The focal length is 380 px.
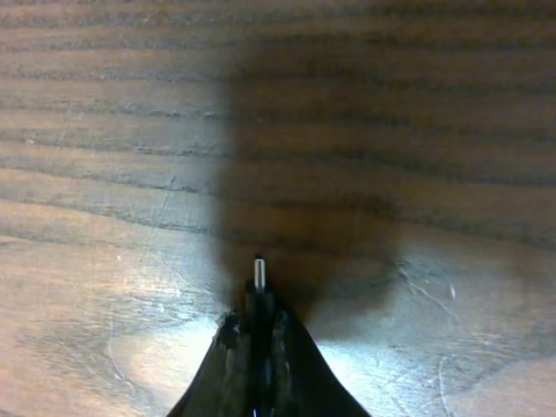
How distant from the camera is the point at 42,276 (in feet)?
0.336

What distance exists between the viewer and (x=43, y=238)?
9.7 cm

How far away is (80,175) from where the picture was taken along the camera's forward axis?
0.089 metres

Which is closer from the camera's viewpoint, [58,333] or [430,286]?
[430,286]

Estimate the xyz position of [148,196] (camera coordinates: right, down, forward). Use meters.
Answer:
(-0.031, -0.003, 0.088)

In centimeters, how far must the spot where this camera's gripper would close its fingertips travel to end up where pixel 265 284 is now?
1.7

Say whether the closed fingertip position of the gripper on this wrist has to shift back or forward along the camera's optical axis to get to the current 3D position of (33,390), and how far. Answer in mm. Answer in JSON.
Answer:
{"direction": "forward", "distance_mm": 26}

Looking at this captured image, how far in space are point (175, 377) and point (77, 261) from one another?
0.044m

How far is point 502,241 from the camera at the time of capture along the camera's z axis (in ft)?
0.262

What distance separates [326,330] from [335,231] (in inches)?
1.05

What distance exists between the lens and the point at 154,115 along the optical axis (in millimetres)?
81

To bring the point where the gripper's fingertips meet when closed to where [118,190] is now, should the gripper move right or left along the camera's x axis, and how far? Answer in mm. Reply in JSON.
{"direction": "left", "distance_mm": 31}

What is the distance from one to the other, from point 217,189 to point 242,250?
0.016 meters

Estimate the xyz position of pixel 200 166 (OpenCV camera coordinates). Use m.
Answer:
(-0.017, -0.010, 0.084)

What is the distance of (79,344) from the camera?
10.9 centimetres

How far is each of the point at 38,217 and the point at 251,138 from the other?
0.205 ft

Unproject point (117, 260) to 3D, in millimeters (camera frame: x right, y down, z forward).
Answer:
(-42, 14, 96)

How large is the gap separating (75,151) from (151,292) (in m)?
0.041

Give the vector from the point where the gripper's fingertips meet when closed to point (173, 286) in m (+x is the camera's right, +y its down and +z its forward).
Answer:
(-0.020, -0.014, 0.002)

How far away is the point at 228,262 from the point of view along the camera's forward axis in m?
0.091

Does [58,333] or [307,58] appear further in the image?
[58,333]

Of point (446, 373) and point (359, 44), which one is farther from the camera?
point (446, 373)

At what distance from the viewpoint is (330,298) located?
0.297 ft

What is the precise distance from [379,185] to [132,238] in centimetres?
6.0

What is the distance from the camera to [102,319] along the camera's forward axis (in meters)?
0.104
